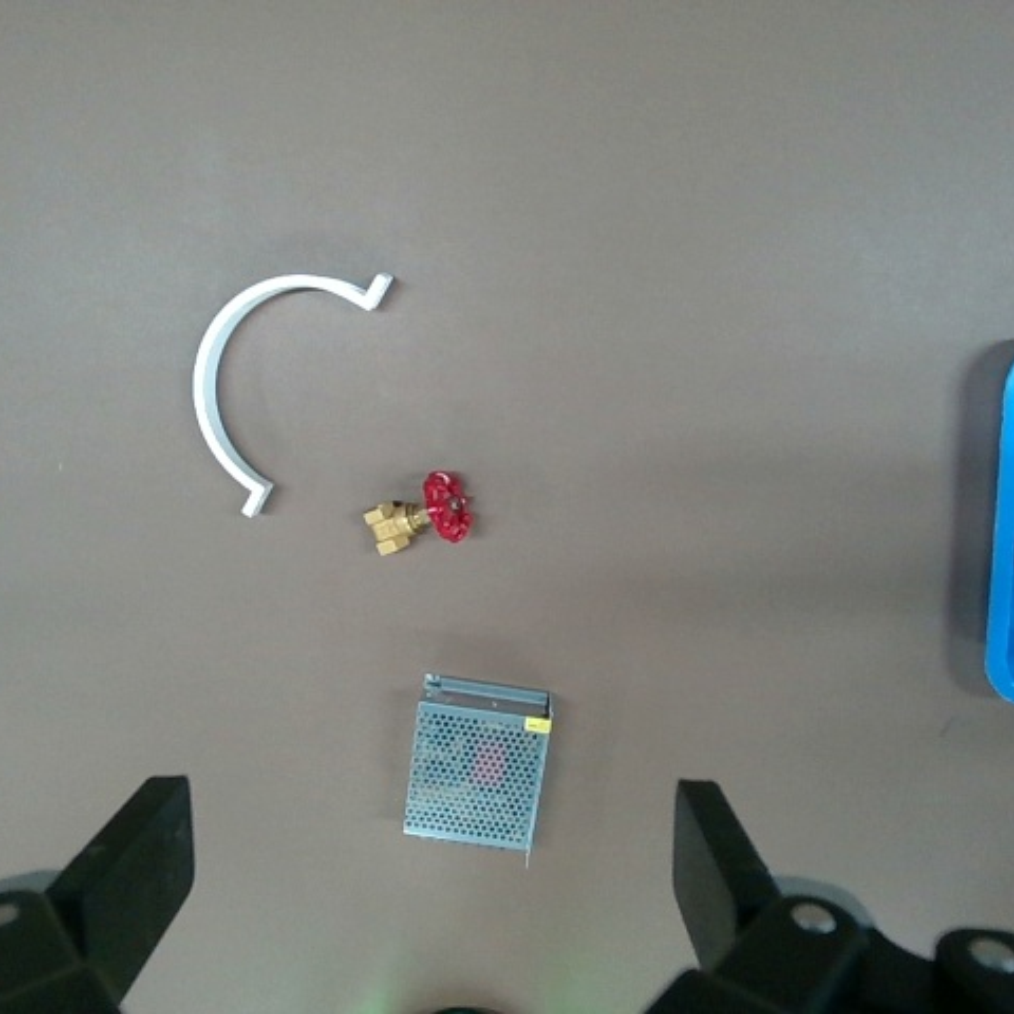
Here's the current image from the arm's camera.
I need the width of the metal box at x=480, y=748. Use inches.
Something like 3.9 inches.
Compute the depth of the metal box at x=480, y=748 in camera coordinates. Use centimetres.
Estimated at 61.0 centimetres.
